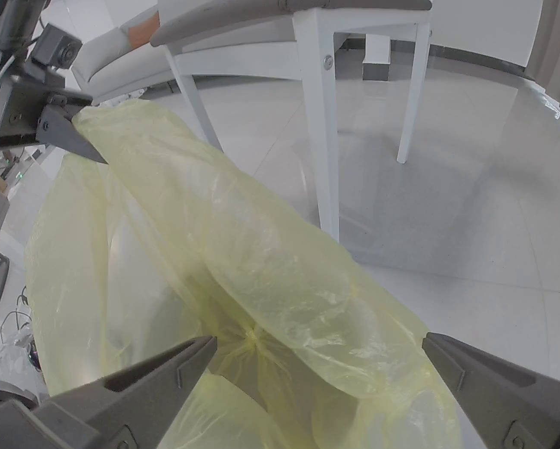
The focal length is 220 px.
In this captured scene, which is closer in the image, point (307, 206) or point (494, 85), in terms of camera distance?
point (307, 206)

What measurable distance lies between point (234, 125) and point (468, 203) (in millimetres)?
921

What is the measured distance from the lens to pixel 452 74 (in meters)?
0.94

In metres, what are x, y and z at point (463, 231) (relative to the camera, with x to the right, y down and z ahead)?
(0.417, 0.014, 0.403)

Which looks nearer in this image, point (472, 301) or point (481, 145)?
point (472, 301)

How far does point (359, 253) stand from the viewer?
0.45m

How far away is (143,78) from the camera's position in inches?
54.16

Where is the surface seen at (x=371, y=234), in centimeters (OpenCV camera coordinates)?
(20.0, 2.2, 46.4)

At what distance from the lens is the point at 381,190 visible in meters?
0.53

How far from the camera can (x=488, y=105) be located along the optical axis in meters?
0.69

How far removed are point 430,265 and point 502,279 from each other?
0.17 m

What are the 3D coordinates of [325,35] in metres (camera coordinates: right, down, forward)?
(0.034, -0.169, 0.160)

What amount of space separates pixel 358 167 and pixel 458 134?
0.44 meters

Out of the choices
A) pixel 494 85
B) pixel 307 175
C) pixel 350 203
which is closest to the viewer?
pixel 350 203

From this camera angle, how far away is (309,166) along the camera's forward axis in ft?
2.14

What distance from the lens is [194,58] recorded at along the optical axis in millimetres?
300

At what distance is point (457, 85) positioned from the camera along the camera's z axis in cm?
84.1

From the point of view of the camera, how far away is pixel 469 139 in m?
0.58

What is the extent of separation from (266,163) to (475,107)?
3.192 ft

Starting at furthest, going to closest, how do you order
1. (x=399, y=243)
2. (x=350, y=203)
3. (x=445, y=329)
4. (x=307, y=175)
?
(x=307, y=175)
(x=350, y=203)
(x=399, y=243)
(x=445, y=329)

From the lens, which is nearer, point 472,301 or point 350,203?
point 472,301

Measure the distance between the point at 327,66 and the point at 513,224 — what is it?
0.59 m

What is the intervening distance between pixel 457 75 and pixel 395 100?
70.1cm
